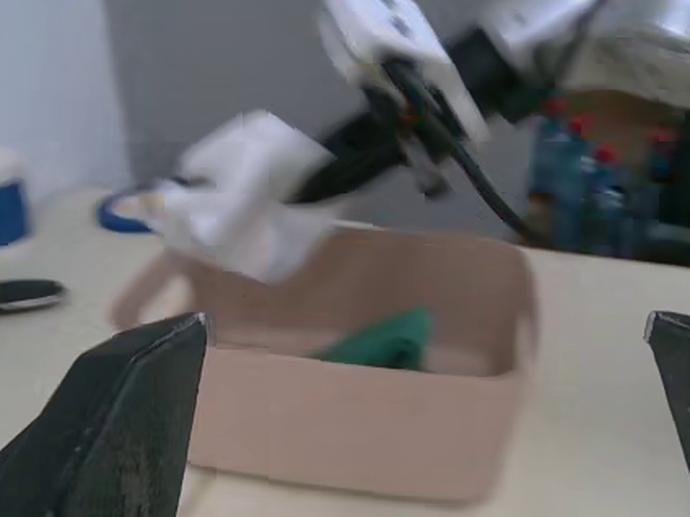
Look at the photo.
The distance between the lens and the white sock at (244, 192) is 0.326 m.
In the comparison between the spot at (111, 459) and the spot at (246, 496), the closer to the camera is the spot at (111, 459).
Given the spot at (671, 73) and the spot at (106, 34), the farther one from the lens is the spot at (106, 34).
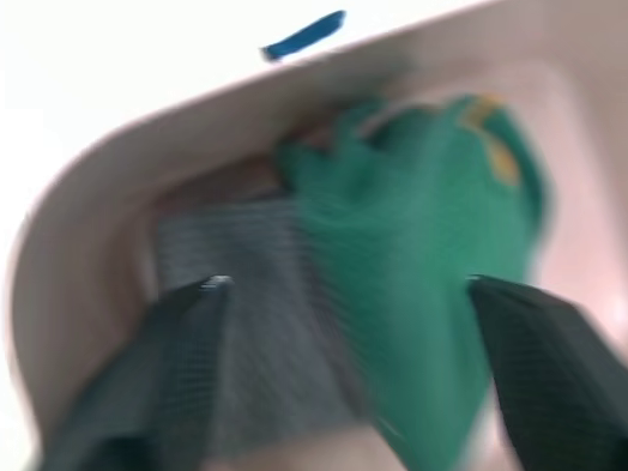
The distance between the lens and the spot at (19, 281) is 0.062 m.
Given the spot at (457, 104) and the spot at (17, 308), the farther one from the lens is the spot at (457, 104).
